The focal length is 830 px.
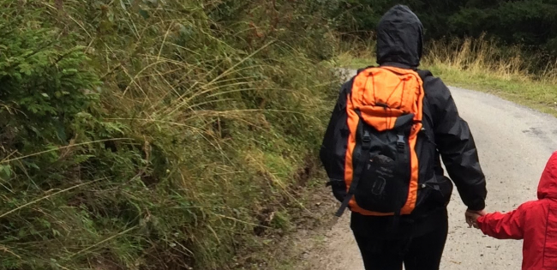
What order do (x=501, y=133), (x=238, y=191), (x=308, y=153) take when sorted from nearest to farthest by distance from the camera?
1. (x=238, y=191)
2. (x=308, y=153)
3. (x=501, y=133)

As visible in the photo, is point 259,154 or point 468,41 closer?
point 259,154

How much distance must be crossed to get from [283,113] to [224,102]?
1149mm

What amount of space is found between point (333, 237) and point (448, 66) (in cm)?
1617

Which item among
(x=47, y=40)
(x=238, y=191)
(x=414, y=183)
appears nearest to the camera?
(x=414, y=183)

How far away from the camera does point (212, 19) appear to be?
29.8 feet

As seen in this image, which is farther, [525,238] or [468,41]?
[468,41]

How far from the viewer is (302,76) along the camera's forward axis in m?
10.2

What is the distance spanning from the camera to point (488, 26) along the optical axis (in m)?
32.8

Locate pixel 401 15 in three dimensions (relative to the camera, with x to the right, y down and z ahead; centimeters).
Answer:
(61, -59, 407)

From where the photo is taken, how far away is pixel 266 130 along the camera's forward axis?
857 centimetres

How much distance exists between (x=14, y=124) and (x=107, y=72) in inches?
62.5

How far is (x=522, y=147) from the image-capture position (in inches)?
427

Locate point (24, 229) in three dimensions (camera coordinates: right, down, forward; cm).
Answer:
(-130, 49, 434)

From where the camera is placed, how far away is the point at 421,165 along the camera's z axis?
3833mm

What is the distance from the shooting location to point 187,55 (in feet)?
26.0

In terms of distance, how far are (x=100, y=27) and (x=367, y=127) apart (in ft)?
11.0

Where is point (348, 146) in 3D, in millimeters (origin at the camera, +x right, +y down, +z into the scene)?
(326, 52, 3841)

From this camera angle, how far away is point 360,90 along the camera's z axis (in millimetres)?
3857

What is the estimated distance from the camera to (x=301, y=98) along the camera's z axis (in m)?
9.67

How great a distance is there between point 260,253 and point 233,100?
207cm

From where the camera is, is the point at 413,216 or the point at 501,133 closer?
the point at 413,216

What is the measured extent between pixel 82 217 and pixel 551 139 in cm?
831
